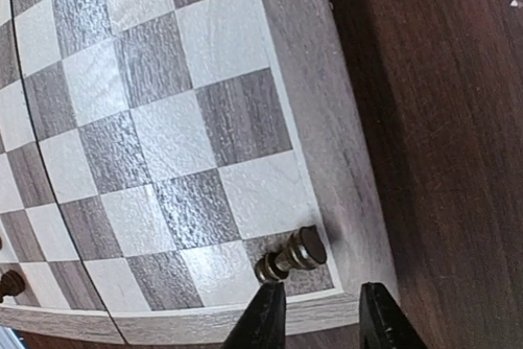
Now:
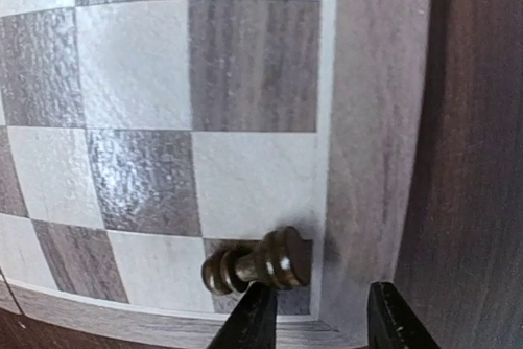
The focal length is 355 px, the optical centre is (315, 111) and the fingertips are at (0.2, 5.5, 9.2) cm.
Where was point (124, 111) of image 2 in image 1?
[174, 166]
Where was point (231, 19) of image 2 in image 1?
[221, 94]
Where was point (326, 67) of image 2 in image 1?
[285, 106]
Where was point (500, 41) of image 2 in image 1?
[427, 46]
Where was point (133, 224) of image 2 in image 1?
[195, 241]
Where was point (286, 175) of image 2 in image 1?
[283, 181]
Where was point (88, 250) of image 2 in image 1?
[168, 269]
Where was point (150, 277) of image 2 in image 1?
[215, 280]
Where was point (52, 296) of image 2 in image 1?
[147, 317]
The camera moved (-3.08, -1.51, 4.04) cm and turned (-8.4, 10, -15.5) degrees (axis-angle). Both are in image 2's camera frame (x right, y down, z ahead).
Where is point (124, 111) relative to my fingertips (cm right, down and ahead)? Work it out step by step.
Match in image 1: (174, 166)
Lens distortion: large, but it has little effect on this depth
Corrected for the turn = (174, 166) rotated by (8.4, -10, 15.5) degrees = (94, 65)
Shift in y = 65 - 111 = -46 px
Pixels from centre = 65 - 111 = -46 px
Depth = (focal length × move down - pixels from centre × move ahead) / shift = (355 × (-1.51) - (-46) × 4.04) / (-46) = (-536.05 - (-185.84)) / (-46) = -350.21 / (-46) = 7.6 cm
Right of the camera ≈ -4.5 cm
Down from the camera ≈ 0.0 cm
Offset = (right, down, depth) - fingertips = (-4.5, 0.0, 7.6) - (0.2, 5.5, 9.2) = (-4.7, -5.5, -1.6) cm
Would closing now pinch that exact spot? no
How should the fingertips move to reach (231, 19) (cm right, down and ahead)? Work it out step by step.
Match in image 1: (221, 94)
Lens distortion: small
Corrected for the turn = (221, 94) rotated by (8.4, -10, 15.5) degrees = (165, 3)
Shift in x = 165 - 231 = -66 px
Pixels from centre = 165 - 315 = -150 px
Depth = (focal length × move right - pixels from centre × move ahead) / shift = (355 × (-3.08) - (-150) × 4.04) / (-66) = (-1093.4 - (-606)) / (-66) = -487.4 / (-66) = 7.4 cm
Right of the camera = (x - centre x) × depth / focal length = (231 - 315) × 7.4 / 355 = -1.8 cm
Down from the camera = (y - centre y) × depth / focal length = (19 - 111) × 7.4 / 355 = -1.9 cm
Offset = (right, down, depth) - fingertips = (-1.8, -1.9, 7.4) - (0.2, 5.5, 9.2) = (-2.0, -7.4, -1.8) cm
Would closing now pinch that exact spot? no
